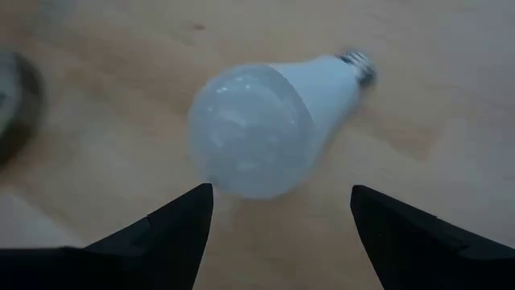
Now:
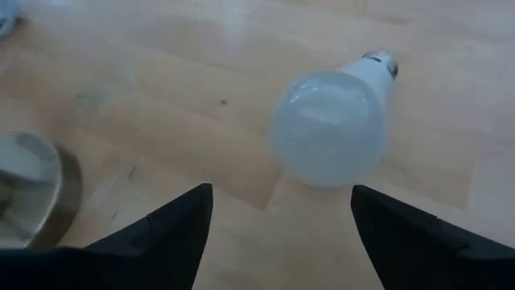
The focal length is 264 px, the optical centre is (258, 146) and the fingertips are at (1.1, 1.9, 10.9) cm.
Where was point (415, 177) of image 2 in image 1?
[379, 127]
